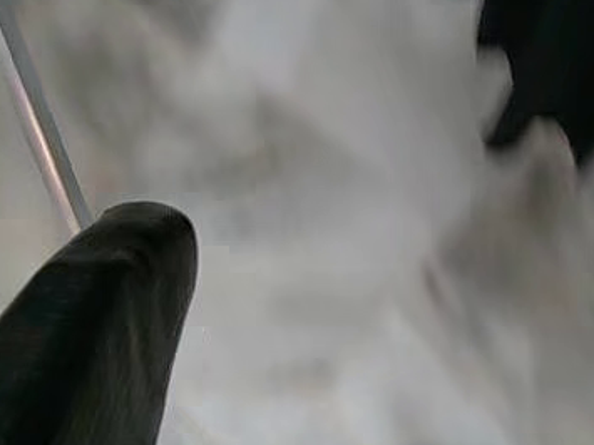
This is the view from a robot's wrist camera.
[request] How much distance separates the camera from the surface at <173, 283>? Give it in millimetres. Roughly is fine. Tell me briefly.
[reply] About 94 millimeters.
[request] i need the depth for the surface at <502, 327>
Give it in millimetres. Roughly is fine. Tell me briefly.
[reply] The camera is 640 millimeters from the surface at <502, 327>.
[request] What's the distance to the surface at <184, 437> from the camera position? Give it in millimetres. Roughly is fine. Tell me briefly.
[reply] Looks like 657 millimeters.
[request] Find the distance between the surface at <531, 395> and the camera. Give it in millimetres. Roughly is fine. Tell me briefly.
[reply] Close to 622 millimeters.
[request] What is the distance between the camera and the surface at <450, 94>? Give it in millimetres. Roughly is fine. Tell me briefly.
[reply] Depth: 724 millimeters.
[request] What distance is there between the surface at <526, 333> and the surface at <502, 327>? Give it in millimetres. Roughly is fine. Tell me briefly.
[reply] Best guess: 23 millimeters.
